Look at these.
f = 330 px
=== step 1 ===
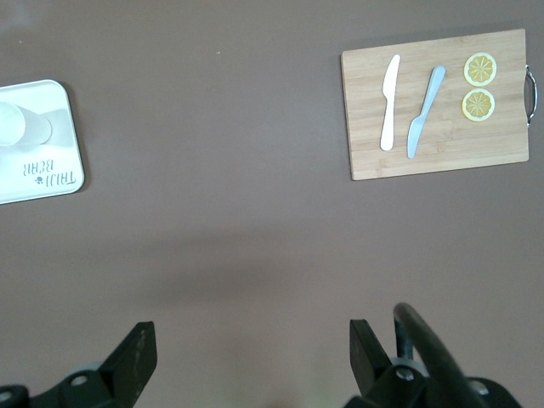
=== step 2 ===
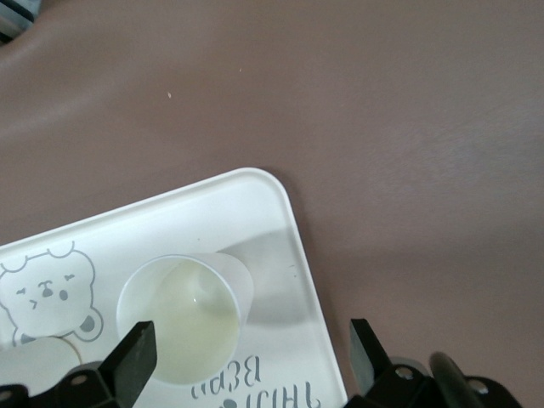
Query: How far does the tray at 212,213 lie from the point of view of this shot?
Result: 27.1 cm.
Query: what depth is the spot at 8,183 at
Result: 30.5 cm.
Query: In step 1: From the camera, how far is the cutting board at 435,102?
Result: 60.8 cm.
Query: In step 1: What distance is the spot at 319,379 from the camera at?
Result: 68.2 cm.
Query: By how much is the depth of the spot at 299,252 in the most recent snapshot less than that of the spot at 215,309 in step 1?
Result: 41.4 cm.
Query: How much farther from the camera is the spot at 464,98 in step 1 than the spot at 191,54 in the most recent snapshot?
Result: 32.7 cm.
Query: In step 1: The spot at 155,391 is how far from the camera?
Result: 69.6 cm.
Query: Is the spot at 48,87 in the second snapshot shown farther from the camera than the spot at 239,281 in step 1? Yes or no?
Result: No.
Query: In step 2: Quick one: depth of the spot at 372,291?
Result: 25.6 cm.
